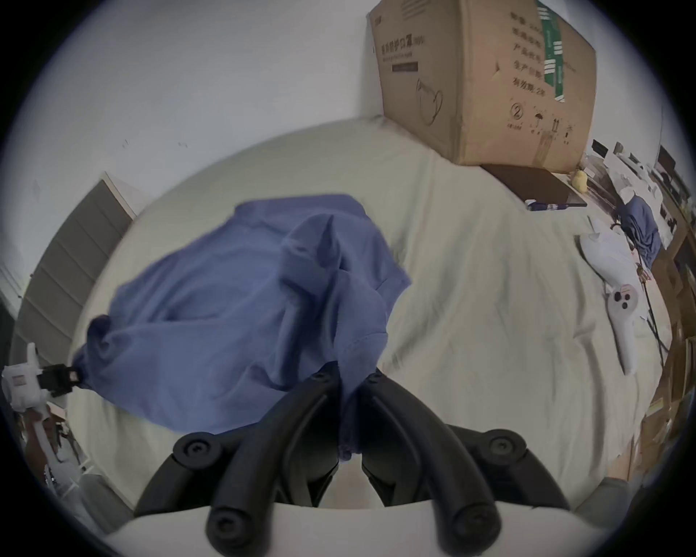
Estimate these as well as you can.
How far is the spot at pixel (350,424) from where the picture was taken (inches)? The spot at pixel (350,424) sits about 3.3 inches away.
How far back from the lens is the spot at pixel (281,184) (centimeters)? The depth is 39.4 centimeters.
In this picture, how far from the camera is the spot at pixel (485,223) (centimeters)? I'd say 24.1 centimeters.
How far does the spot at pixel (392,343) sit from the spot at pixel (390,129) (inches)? Best guess: 25.9 inches.
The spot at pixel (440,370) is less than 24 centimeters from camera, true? Yes.
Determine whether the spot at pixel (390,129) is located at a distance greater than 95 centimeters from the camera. No.
